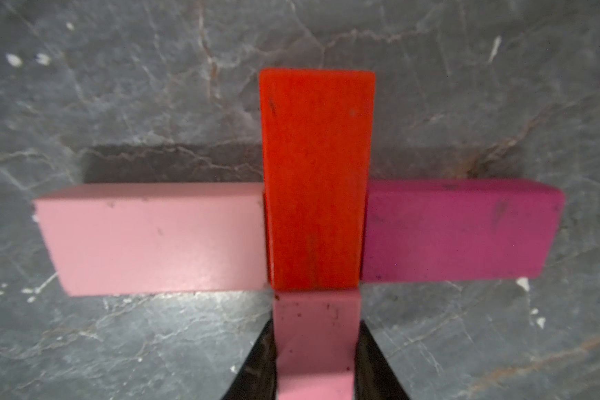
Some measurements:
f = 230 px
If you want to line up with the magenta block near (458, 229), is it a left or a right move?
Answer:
right
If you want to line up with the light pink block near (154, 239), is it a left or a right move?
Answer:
left
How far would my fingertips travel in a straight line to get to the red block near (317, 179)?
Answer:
65 mm
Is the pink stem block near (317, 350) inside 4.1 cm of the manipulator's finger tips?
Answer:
yep
